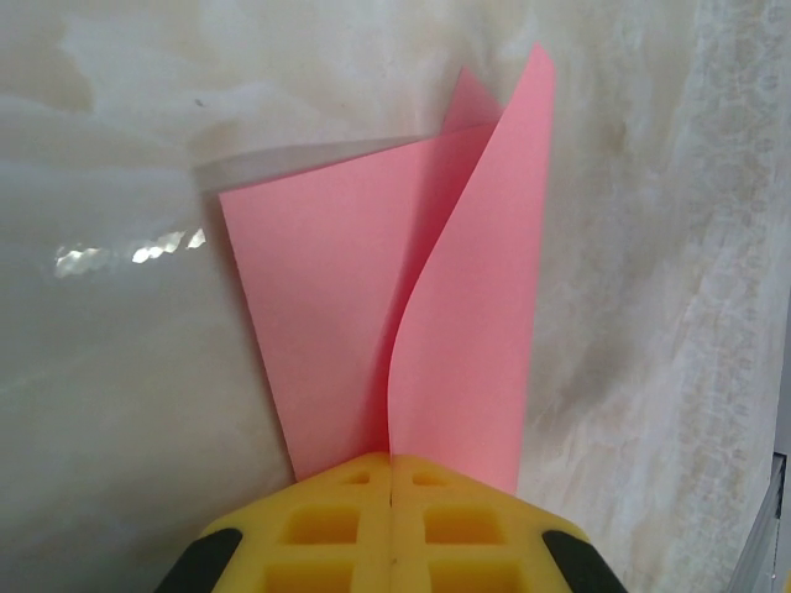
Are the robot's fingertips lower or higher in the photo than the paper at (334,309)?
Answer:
lower
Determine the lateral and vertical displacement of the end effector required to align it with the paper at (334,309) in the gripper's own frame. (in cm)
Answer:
1.0 centimetres to the left, then 3.5 centimetres up
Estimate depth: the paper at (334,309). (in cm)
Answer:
8.2 centimetres
